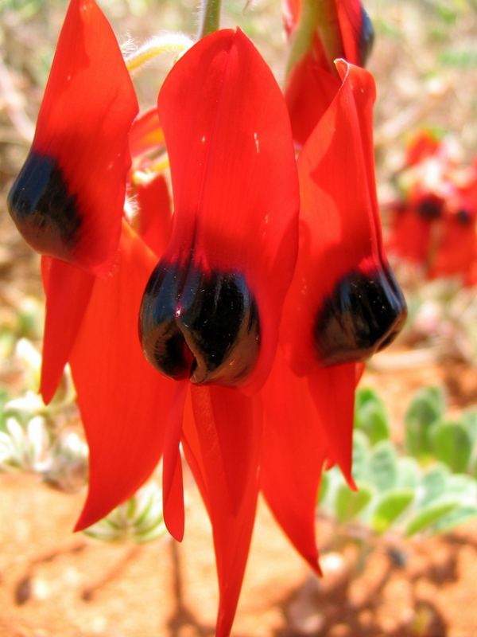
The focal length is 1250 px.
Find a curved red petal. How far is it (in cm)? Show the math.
Location: (232, 173)
Endpoints: (211, 37), (263, 381)
Apparent span = √((263 − 211)² + (381 − 37)²) = 348 px
True span ≈ 5.4 cm
Depth = focal length × true span ÷ apparent span = 1250 × 5.4 ÷ 348 = 19.4 cm
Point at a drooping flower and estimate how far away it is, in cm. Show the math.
Location: (329, 310)
Endpoints: (301, 553), (361, 72)
Apparent span = √((361 − 301)² + (553 − 72)²) = 485 px
True span ≈ 8.3 cm
Depth = focal length × true span ÷ apparent span = 1250 × 8.3 ÷ 485 = 21.4 cm
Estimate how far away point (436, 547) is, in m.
0.386
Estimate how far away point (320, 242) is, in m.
0.208
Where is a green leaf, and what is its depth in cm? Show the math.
Location: (423, 420)
Endpoints: (413, 455), (432, 387)
Apparent span = √((432 − 413)² + (455 − 387)²) = 71 px
True span ≈ 2.0 cm
Depth = focal length × true span ÷ apparent span = 1250 × 2.0 ÷ 71 = 35.2 cm
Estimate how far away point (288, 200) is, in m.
0.197
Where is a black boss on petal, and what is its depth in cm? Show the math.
Location: (199, 325)
Endpoints: (149, 280), (250, 369)
Apparent span = √((250 − 149)² + (369 − 280)²) = 135 px
True span ≈ 2.1 cm
Depth = focal length × true span ÷ apparent span = 1250 × 2.1 ÷ 135 = 19.4 cm
